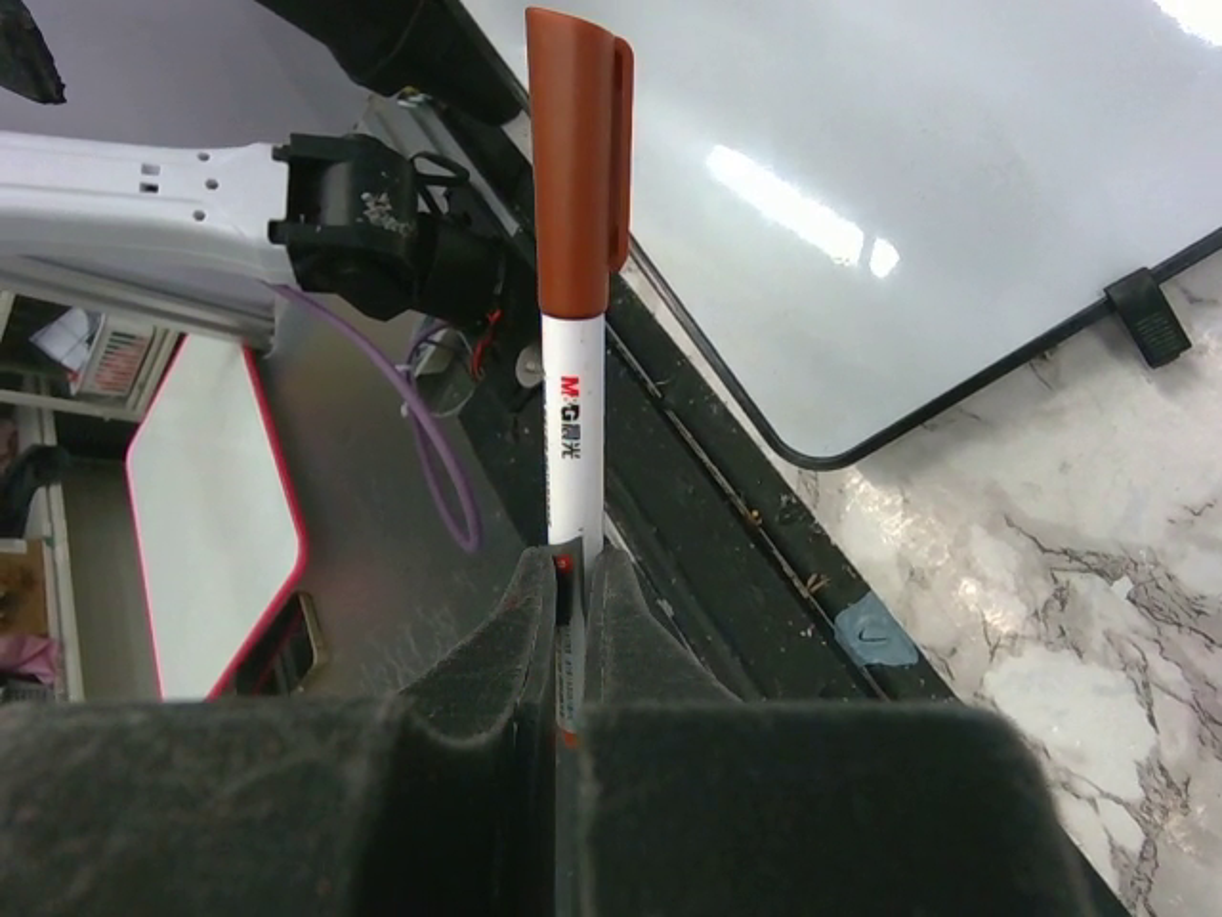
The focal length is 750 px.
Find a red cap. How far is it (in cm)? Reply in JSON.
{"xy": [579, 62], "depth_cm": 9.7}
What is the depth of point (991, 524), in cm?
29.2
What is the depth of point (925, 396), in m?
0.28
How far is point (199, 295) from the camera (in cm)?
69.6
